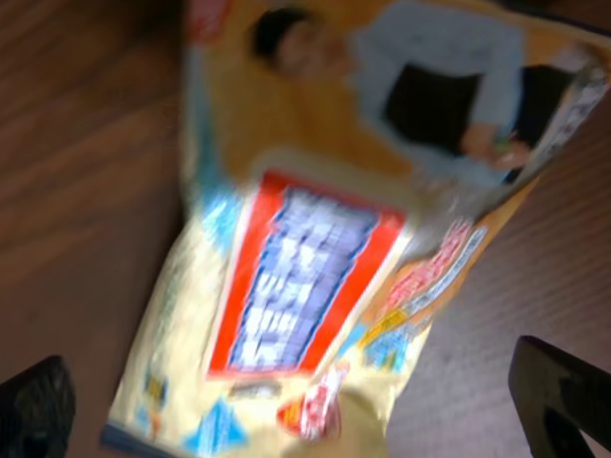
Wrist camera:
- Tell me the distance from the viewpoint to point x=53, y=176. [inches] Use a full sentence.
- Relative to the camera, point x=53, y=176 sits at a depth of 6.9 in.
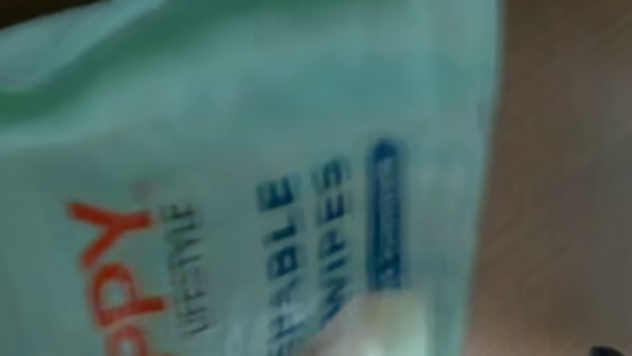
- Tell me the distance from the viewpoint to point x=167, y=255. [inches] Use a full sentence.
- Relative to the camera, point x=167, y=255 sits at a depth of 2.5 in.
